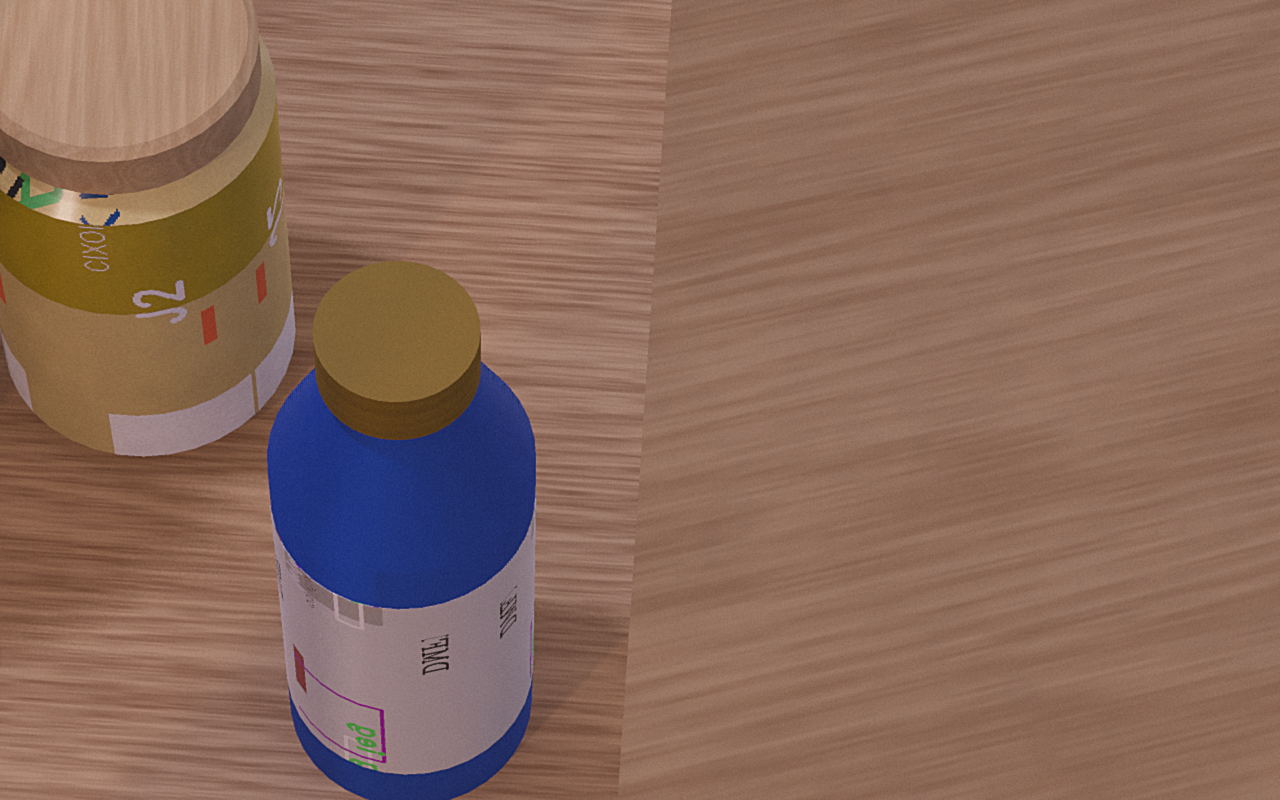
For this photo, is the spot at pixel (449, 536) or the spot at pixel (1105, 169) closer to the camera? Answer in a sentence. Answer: In the depth comparison of the spot at pixel (449, 536) and the spot at pixel (1105, 169), the closer one is the spot at pixel (449, 536).
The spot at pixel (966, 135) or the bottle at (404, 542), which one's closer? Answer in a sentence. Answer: Checking the bottle at (404, 542) against the spot at pixel (966, 135), the one with less depth is the bottle at (404, 542).
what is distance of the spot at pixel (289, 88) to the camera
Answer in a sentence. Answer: The photo places the spot at pixel (289, 88) at a depth of 0.9 m.
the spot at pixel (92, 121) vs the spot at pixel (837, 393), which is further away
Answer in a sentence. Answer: In terms of distance to the camera, between the spot at pixel (92, 121) and the spot at pixel (837, 393) the larger belongs to the spot at pixel (837, 393).
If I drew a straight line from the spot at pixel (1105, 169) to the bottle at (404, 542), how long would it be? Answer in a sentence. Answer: The spot at pixel (1105, 169) and the bottle at (404, 542) are 1.1 m apart.
